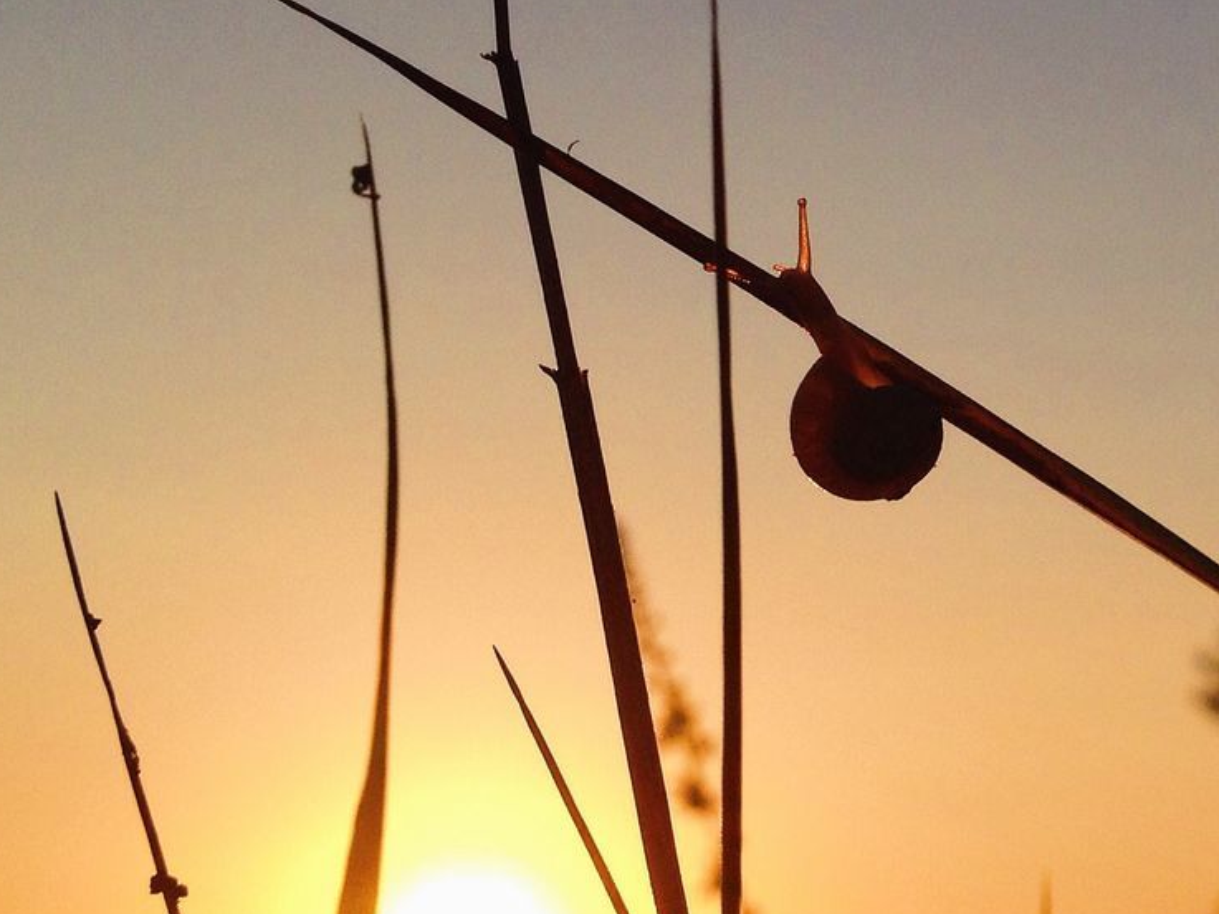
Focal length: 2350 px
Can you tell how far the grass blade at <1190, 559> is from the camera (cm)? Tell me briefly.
Somewhere near 16.5 cm.
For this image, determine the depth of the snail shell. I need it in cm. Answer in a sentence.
The snail shell sits about 18.9 cm away.
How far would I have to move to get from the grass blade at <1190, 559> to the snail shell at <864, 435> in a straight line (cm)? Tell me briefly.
Straight line: 3.4 cm.
